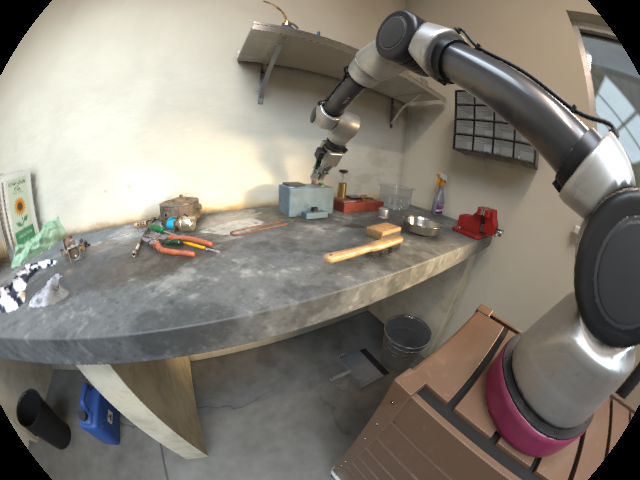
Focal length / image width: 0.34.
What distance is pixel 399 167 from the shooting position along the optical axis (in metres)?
1.249

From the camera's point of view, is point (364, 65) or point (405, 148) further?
point (405, 148)

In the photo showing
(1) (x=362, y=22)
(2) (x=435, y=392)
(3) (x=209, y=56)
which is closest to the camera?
(2) (x=435, y=392)

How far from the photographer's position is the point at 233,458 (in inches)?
20.62

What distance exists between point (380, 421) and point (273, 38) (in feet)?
3.209

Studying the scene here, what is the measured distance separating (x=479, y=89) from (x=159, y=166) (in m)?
0.942

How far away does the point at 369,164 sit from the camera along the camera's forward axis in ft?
3.698

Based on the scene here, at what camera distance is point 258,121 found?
0.775 meters

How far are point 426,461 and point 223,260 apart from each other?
0.516m

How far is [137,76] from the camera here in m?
0.442

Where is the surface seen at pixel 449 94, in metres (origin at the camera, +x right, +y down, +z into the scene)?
(0.710, -0.797, 0.849)

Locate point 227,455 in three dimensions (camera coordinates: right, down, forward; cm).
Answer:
(-39.3, 91.6, 53.0)

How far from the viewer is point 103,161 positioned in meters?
0.497

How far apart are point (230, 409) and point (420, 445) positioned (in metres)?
1.005

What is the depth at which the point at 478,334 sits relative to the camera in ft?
0.818

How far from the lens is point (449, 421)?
141 mm

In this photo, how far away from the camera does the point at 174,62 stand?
499mm

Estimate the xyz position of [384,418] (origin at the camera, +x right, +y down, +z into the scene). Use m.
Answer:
(0.086, 0.238, 0.211)

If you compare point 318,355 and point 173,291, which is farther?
point 318,355

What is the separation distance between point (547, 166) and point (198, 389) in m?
1.970

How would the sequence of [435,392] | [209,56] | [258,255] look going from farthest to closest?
[209,56] → [258,255] → [435,392]

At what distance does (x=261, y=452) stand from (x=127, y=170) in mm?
1273

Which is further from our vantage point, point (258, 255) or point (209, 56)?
point (209, 56)
